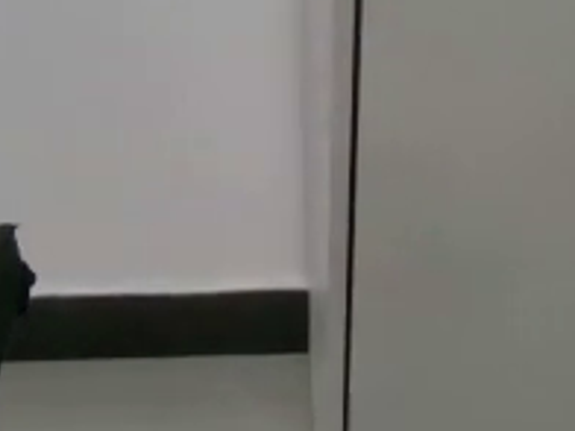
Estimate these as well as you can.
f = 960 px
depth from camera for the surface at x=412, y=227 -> 535 millimetres
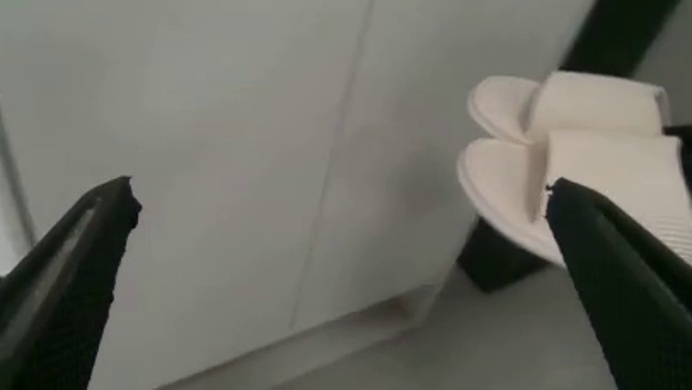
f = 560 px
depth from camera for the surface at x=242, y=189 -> 495 millimetres
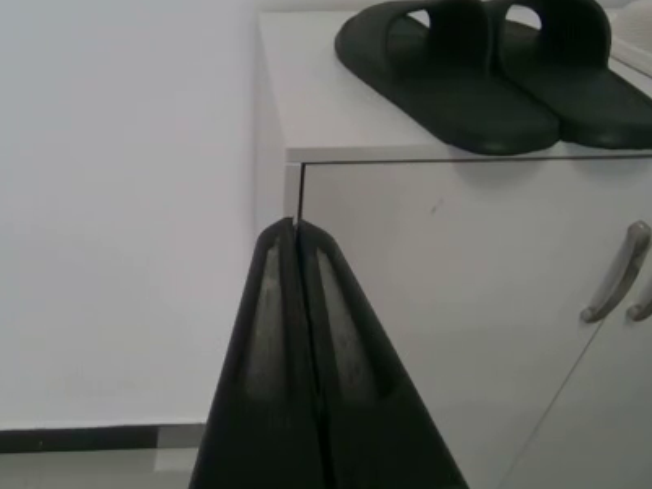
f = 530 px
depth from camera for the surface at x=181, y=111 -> 613 millimetres
